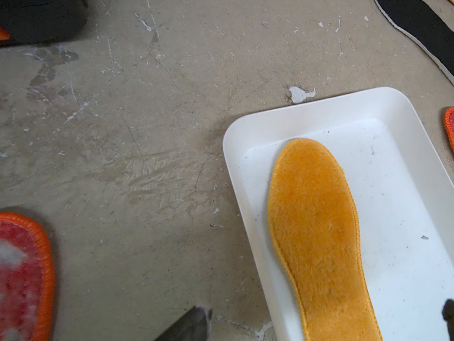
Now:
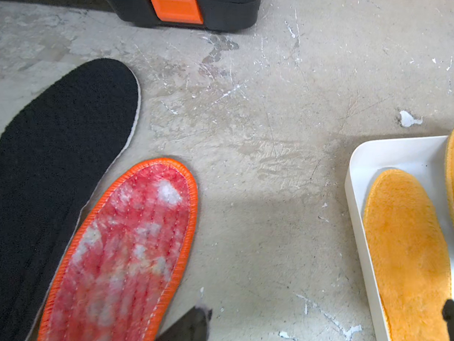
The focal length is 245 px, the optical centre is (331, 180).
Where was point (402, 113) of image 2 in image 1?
[291, 89]
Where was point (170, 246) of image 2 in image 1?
[21, 313]
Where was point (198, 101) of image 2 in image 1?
[33, 134]
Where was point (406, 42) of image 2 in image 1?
[287, 9]
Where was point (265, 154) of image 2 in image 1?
[134, 174]
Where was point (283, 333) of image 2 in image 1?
out of view
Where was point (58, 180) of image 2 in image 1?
out of view
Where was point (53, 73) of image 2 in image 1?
out of view
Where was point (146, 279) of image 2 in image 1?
out of view
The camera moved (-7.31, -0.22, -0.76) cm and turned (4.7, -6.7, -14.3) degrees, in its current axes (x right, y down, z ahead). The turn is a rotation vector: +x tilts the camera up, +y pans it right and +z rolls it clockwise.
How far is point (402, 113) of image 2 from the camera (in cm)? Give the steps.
Same point in image 1: (291, 89)
Lens distortion: small, but non-square pixels can throw off triangulation
Depth by eye: about 28.7 cm
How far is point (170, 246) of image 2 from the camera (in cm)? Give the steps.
Same point in image 1: (21, 313)
Lens distortion: small, but non-square pixels can throw off triangulation
Depth by eye: about 18.0 cm
